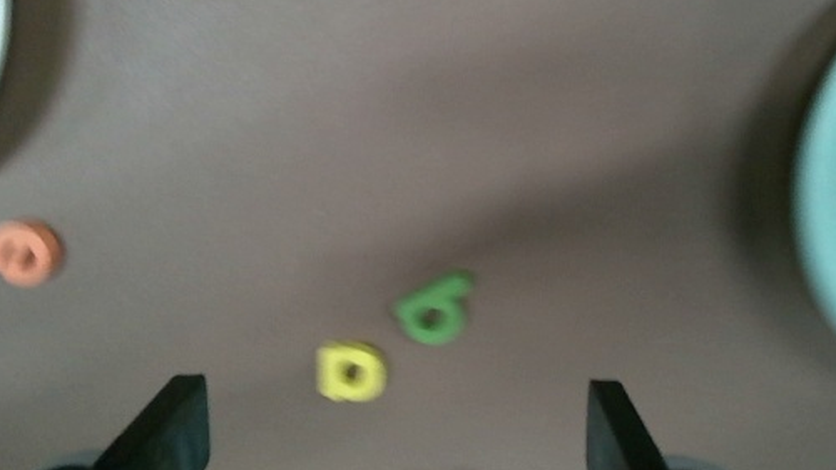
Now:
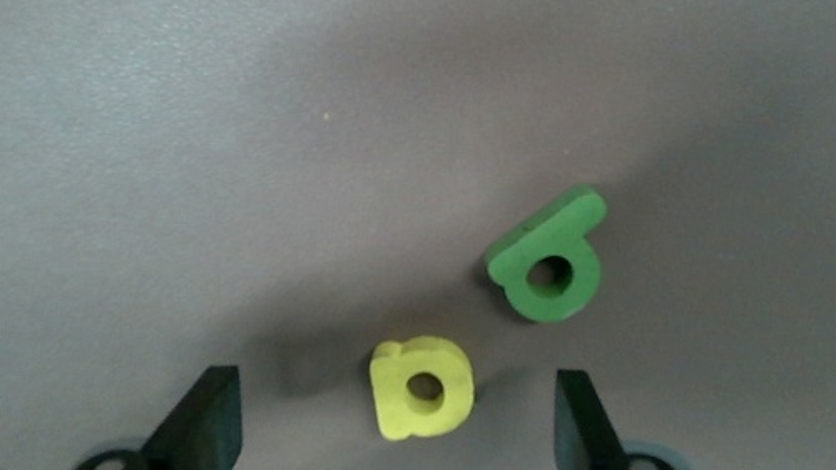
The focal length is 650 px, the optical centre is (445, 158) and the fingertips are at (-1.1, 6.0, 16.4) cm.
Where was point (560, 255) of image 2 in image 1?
[438, 308]
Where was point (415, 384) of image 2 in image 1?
[347, 369]
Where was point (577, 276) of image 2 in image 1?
[448, 321]
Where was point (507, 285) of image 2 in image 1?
[404, 320]
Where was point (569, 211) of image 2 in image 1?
[446, 284]
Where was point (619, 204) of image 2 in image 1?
[488, 282]
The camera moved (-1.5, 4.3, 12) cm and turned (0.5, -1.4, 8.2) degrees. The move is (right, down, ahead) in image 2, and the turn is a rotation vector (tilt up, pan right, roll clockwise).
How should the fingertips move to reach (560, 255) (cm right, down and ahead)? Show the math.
Same point in image 1: (438, 308)
Lens distortion: small
With the camera's turn undone = (438, 308) rotated by (-0.5, 1.4, -8.2) degrees = (476, 312)
Disparity in x = 476 - 560 = -84 px
Pixels from centre = 476 - 445 = 31 px
Depth = (focal length * move right - pixels from centre * move ahead) / disparity = (650 * (-1.5) - 31 * 12) / (-84) = (-975 - 372) / (-84) = -1347 / (-84) = 16.0 cm
Right of the camera = (x - centre x) * depth / focal length = (560 - 445) * 16.0 / 650 = 2.8 cm
Down from the camera = (y - centre y) * depth / focal length = (255 - 158) * 16.0 / 650 = 2.4 cm
From the fingertips = (right, down, depth) - fingertips = (2.8, 2.4, 16.0) - (-1.1, 6.0, 16.4) = (3.9, -3.6, -0.4) cm
Is that point where the fingertips would close? no
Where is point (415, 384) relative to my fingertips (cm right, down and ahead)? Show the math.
Same point in image 1: (347, 369)
Lens distortion: small
With the camera's turn undone = (347, 369) rotated by (-0.5, 1.4, -8.2) degrees = (394, 385)
Disparity in x = 394 - 415 = -21 px
Pixels from centre = 394 - 445 = -51 px
Depth = (focal length * move right - pixels from centre * move ahead) / disparity = (650 * (-1.5) - (-51) * 12) / (-21) = (-975 - (-612)) / (-21) = -363 / (-21) = 17.3 cm
Right of the camera = (x - centre x) * depth / focal length = (415 - 445) * 17.3 / 650 = -0.8 cm
Down from the camera = (y - centre y) * depth / focal length = (384 - 158) * 17.3 / 650 = 6.0 cm
From the fingertips = (right, down, depth) - fingertips = (-0.8, 6.0, 17.3) - (-1.1, 6.0, 16.4) = (0.3, 0.0, 0.9) cm
Is that point where the fingertips would close? maybe
